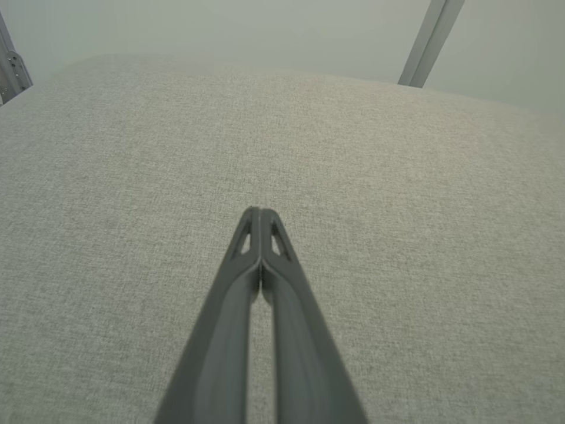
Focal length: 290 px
I'd like the distance from the camera to point (x=5, y=302). No need to be exact.
13 centimetres.
Tell me how far into the scene point (x=444, y=154) sits, measured from the camera. No need to be exact.
28 centimetres.
Straight-line distance, point (x=480, y=140) to point (x=179, y=281)? No need to be exact.
32 centimetres.
